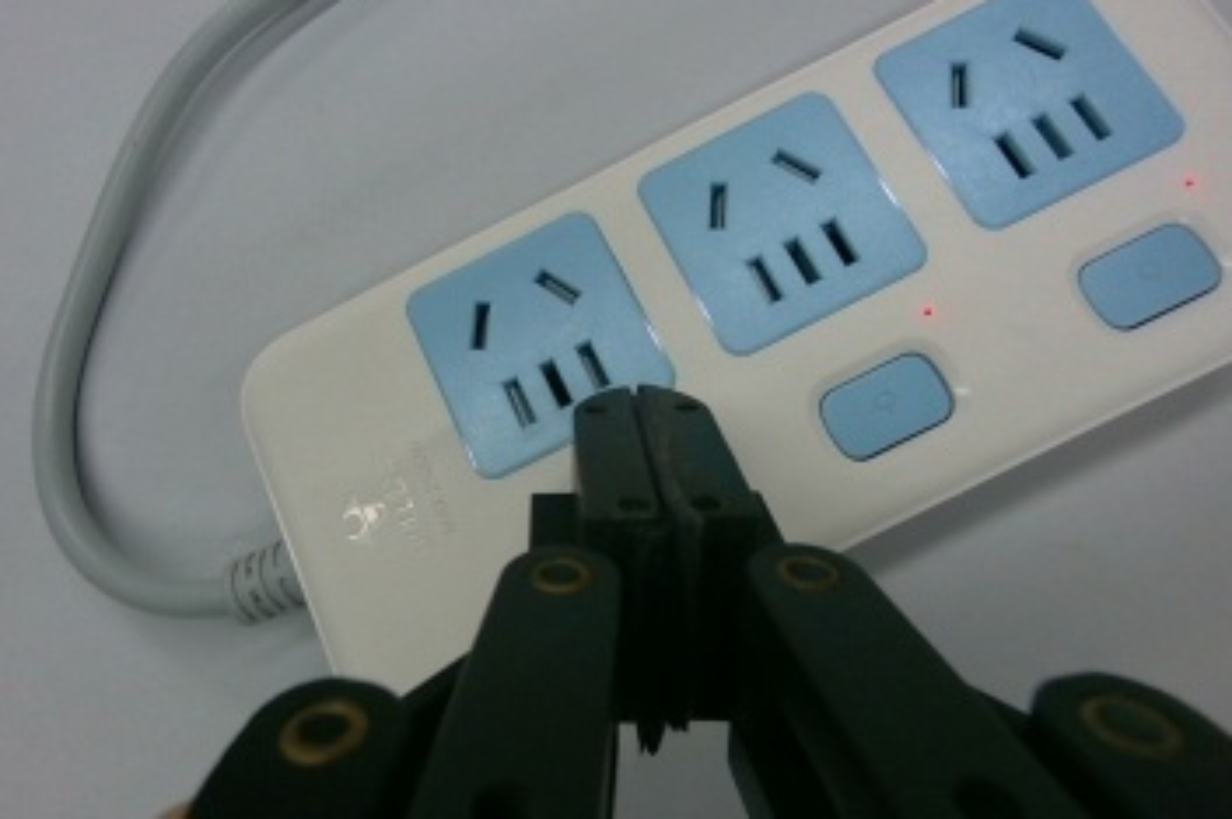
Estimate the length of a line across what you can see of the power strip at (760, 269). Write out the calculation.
Physical size ≈ 6.9 cm
Edges: (692, 129), (885, 525)
Size in the image = √((885 - 692)² + (525 - 129)²) = 441 px
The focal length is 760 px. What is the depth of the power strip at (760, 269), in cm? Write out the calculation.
Distance from the camera = focal length × physical size / size in the image = 760 × 6.9 / 441 = 11.9 cm
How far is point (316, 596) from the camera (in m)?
0.117
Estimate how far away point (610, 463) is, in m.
0.084
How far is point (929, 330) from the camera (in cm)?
11.1
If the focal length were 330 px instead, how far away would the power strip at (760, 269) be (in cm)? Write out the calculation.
Distance from the camera = focal length × physical size / size in the image = 330 × 6.9 / 441 = 5.2 cm
